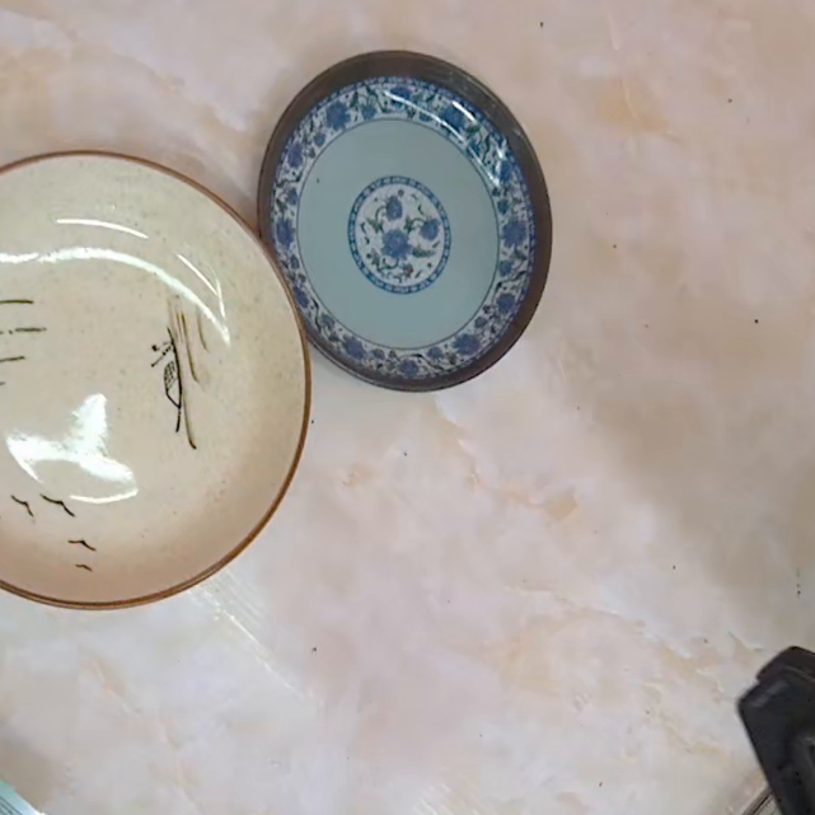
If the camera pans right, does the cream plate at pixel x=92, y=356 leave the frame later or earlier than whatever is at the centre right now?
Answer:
Earlier
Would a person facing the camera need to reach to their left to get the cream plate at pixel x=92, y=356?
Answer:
No
